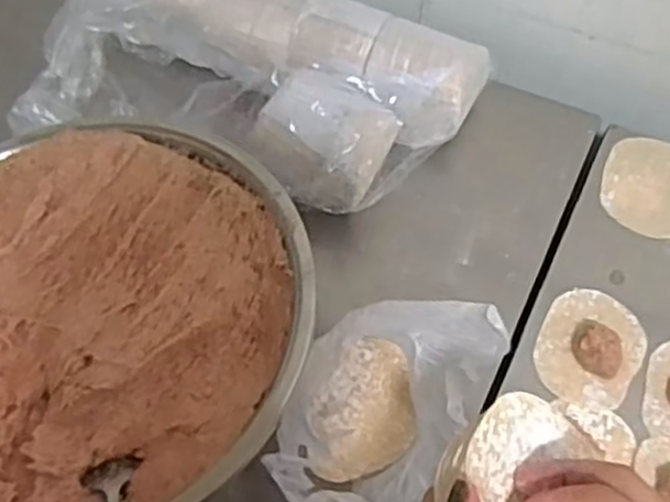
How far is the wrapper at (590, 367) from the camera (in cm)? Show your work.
Opposite edges: (611, 296), (563, 400)
Physical size: about 8.3 cm
Apparent size = sqrt((611 - 563)^2 + (400 - 296)^2) = 115 px
Focal length: about 780 px
Depth = focal length * physical size / apparent size = 780 * 8.3 / 115 = 56.3 cm
